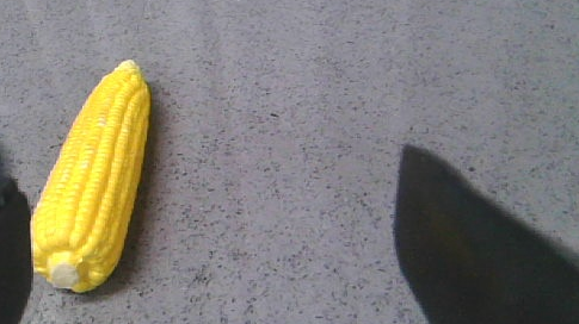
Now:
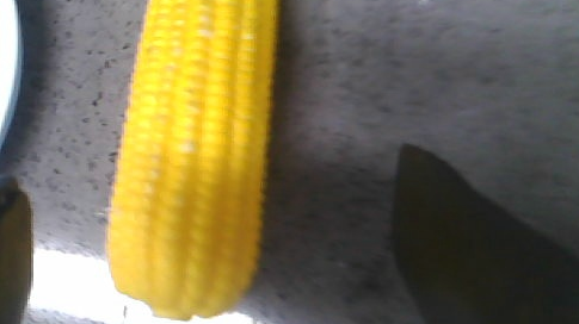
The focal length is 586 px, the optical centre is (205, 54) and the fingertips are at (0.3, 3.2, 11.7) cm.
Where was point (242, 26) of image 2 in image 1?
[122, 126]
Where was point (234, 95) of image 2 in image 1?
[114, 152]
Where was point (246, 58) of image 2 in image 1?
[123, 138]
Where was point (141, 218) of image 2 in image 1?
[54, 197]
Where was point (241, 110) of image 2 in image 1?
[117, 158]
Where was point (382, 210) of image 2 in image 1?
[207, 238]
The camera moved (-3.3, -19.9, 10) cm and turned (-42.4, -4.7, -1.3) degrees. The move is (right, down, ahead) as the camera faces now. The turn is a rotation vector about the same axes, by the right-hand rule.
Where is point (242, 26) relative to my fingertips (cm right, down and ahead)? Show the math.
Same point in image 1: (122, 126)
Lens distortion: small
Without the rotation = (122, 126) rotated by (42.4, 4.7, 1.3) degrees = (164, -363)
Shift in y = -363 − 26 = -389 px
Pixels from centre = -363 − 54 = -417 px
Depth = (focal length × move down − pixels from centre × move ahead) / shift = (586 × (-19.9) − (-417) × 10) / (-389) = (-11661.4 − (-4170)) / (-389) = -7491.4 / (-389) = 19.3 cm
Right of the camera = (x − centre x) × depth / focal length = (242 − 205) × 19.3 / 586 = 1.2 cm
Down from the camera = (y − centre y) × depth / focal length = (26 − 54) × 19.3 / 586 = -0.9 cm
Offset = (right, down, depth) − fingertips = (1.2, -0.9, 19.3) − (0.3, 3.2, 11.7) = (0.9, -4.1, 7.6) cm
Between the fingers? no
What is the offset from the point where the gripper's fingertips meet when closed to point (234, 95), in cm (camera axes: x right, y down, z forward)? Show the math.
Same point in image 1: (114, 152)
Lens distortion: small
Without the rotation = (114, 152) rotated by (42.4, 4.7, 1.3) degrees = (157, -326)
Shift in y = -326 − 95 = -421 px
Pixels from centre = -326 − 54 = -380 px
Depth = (focal length × move down − pixels from centre × move ahead) / shift = (586 × (-19.9) − (-380) × 10) / (-421) = (-11661.4 − (-3800)) / (-421) = -7861.4 / (-421) = 18.7 cm
Right of the camera = (x − centre x) × depth / focal length = (234 − 205) × 18.7 / 586 = 0.9 cm
Down from the camera = (y − centre y) × depth / focal length = (95 − 54) × 18.7 / 586 = 1.3 cm
Offset = (right, down, depth) − fingertips = (0.9, 1.3, 18.7) − (0.3, 3.2, 11.7) = (0.6, -1.9, 7.0) cm
Between the fingers? no
